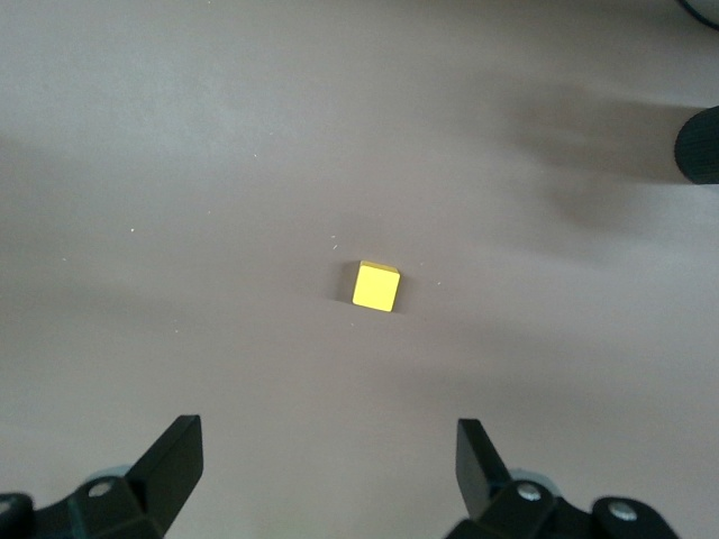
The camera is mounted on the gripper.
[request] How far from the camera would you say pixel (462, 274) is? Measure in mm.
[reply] 583 mm
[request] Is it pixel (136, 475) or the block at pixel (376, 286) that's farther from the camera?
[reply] The block at pixel (376, 286)
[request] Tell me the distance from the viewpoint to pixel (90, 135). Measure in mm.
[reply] 550 mm
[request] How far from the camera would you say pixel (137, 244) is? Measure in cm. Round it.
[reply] 57 cm
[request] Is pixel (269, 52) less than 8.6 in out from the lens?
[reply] No
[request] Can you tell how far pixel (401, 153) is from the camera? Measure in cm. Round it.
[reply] 56 cm
